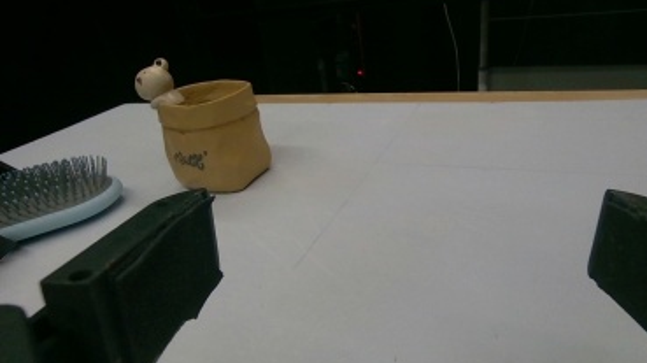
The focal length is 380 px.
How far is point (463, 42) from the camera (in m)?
1.598
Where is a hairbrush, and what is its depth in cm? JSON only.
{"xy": [55, 195], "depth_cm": 29.8}
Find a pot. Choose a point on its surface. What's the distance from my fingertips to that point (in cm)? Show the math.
Where the fingertips would meet: pixel (401, 213), depth ≈ 11.2 cm
Pot: pixel (216, 139), depth ≈ 29.1 cm
Forward = object depth - fingertip depth = 29.1 - 11.2 = 17.9 cm
Right of the fingertips ≈ -12.7 cm
Down from the fingertips ≈ -4.6 cm
Straight-line distance = √(forward² + right² + down²) = √(17.9² + (-12.7)² + (-4.6)²) = 22.4 cm
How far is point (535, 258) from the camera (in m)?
0.206
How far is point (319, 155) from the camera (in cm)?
35.7
